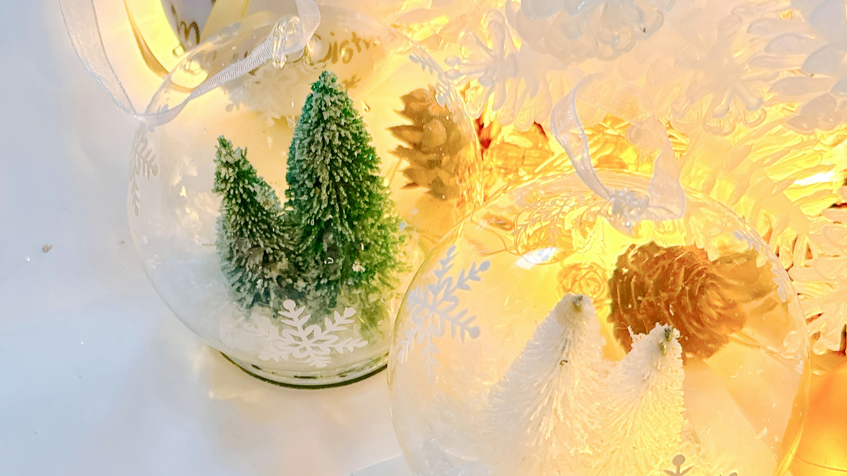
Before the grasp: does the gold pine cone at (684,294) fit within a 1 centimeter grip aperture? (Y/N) N
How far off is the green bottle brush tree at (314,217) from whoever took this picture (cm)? 34.3
